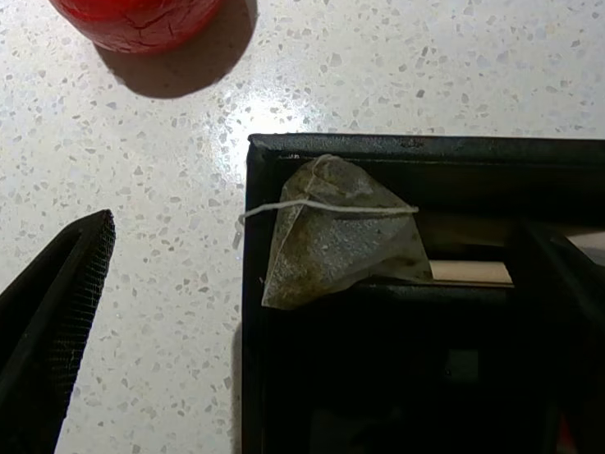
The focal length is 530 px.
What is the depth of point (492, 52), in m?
0.22
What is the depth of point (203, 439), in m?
0.23
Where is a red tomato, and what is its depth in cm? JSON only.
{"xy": [138, 1], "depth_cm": 17.9}
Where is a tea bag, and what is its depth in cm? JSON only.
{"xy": [346, 243], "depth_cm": 13.0}
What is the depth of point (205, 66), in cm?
23.0
